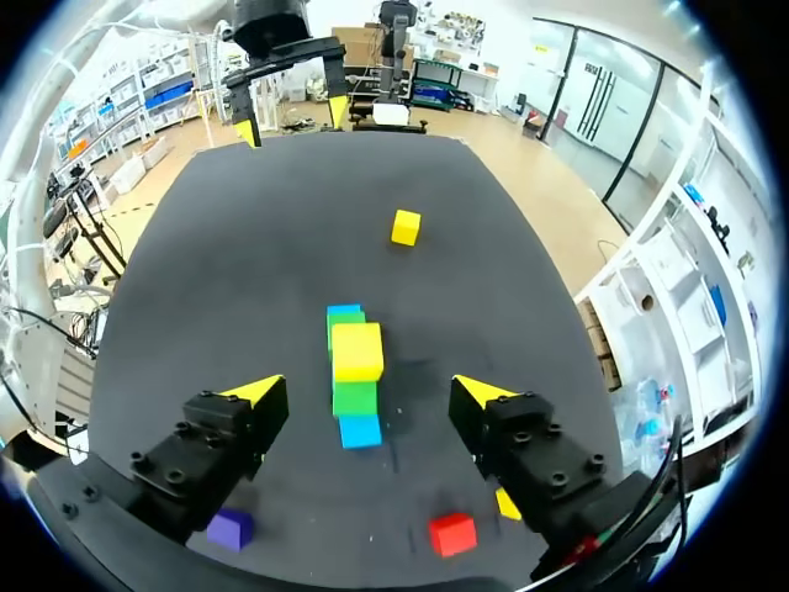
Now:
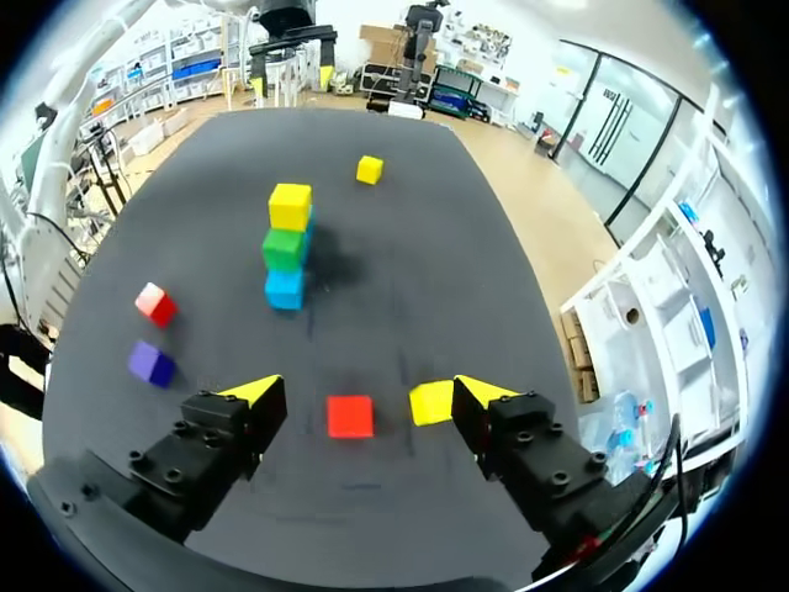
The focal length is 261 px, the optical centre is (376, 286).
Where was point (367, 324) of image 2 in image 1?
[450, 438]
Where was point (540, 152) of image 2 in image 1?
[528, 134]
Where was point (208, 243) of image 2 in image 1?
[235, 363]
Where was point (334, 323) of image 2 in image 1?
[417, 446]
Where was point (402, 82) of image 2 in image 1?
[384, 81]
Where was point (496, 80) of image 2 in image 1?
[474, 67]
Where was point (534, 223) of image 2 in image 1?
[536, 213]
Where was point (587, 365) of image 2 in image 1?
[606, 353]
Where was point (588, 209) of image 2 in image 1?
[583, 186]
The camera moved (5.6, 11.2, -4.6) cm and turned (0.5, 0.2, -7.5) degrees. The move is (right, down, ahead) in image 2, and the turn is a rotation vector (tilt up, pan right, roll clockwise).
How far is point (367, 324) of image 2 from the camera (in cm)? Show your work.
In image 1: (450, 438)
Lens distortion: too large to triangulate
Depth by eye ~ 24.8 cm
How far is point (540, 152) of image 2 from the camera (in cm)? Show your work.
In image 1: (528, 134)
Lens distortion: too large to triangulate
Depth by eye ~ 325.1 cm
